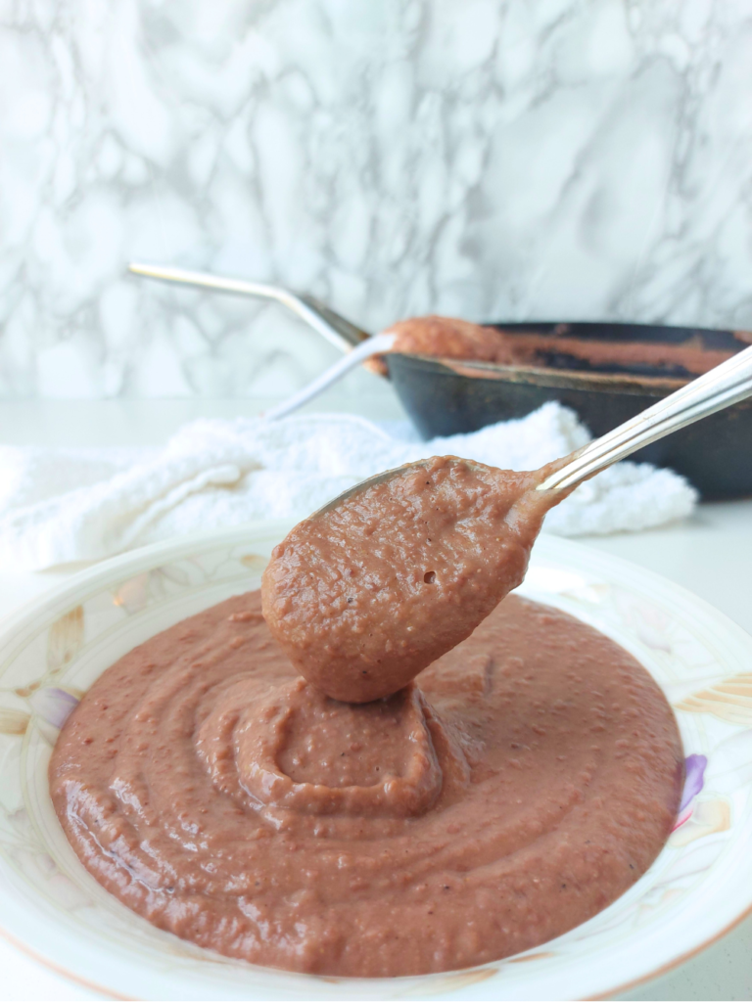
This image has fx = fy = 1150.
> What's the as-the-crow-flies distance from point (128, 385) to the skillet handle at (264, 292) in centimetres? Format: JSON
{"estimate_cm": 14.5}
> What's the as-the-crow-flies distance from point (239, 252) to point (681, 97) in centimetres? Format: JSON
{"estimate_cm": 27.5}
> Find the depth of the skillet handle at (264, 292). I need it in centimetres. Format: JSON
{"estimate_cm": 65.3}
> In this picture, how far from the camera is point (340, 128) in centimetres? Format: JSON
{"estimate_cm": 66.5}
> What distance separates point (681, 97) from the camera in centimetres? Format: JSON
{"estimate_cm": 65.7}
